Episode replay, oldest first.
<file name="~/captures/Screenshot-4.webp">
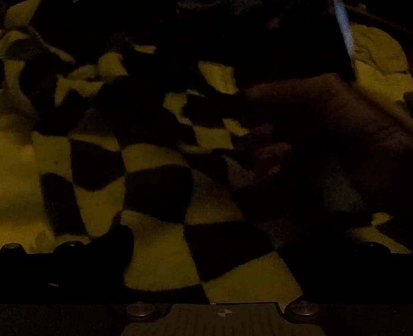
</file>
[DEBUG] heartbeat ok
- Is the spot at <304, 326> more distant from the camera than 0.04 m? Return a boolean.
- True
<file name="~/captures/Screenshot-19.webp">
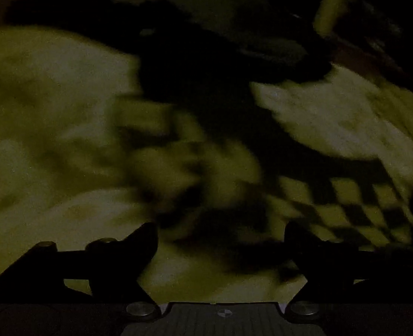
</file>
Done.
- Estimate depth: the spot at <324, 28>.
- 1.645 m
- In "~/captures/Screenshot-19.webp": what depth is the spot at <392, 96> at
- 0.871 m
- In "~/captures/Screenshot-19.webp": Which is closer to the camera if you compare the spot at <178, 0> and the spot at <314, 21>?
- The spot at <178, 0>
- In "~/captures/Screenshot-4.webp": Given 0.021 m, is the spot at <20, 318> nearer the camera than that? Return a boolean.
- False
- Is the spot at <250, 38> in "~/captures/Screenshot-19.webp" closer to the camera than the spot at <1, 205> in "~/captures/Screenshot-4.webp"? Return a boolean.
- False
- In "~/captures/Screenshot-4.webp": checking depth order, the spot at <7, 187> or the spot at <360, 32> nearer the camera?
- The spot at <7, 187>
